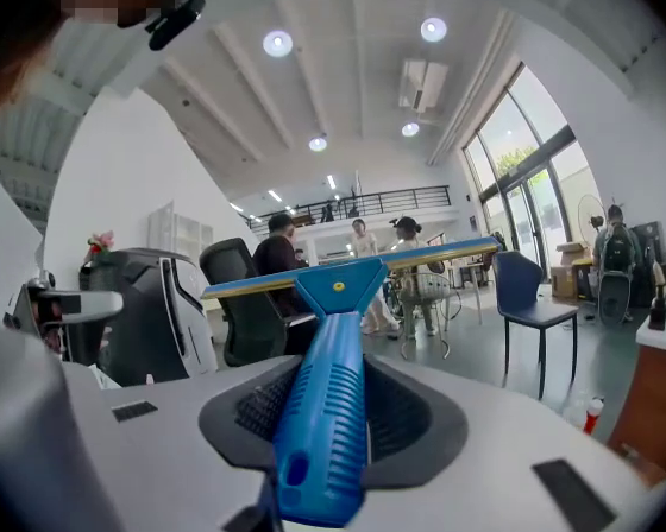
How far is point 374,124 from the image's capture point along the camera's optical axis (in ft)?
17.696

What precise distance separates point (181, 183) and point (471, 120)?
722.5 centimetres

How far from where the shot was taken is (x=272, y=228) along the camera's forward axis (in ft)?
4.031

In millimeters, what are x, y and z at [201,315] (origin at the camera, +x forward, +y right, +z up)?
(1069, -913, -344)

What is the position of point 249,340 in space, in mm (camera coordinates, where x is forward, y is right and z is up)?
(802, -411, -365)

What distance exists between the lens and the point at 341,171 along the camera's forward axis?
665.7cm

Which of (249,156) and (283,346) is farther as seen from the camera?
(249,156)

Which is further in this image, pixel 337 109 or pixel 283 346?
pixel 337 109

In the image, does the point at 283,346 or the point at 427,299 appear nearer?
the point at 283,346

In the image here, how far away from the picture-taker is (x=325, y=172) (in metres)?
6.703

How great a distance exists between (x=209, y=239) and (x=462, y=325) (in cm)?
410.8

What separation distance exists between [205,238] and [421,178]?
7.293 metres

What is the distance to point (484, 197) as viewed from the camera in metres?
4.469

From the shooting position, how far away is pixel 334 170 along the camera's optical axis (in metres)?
6.666

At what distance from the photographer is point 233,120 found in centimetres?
448.7

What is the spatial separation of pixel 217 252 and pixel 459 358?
1.938 meters

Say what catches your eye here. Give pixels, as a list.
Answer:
- squeegee [327, 398]

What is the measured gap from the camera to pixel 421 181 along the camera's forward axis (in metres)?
6.258
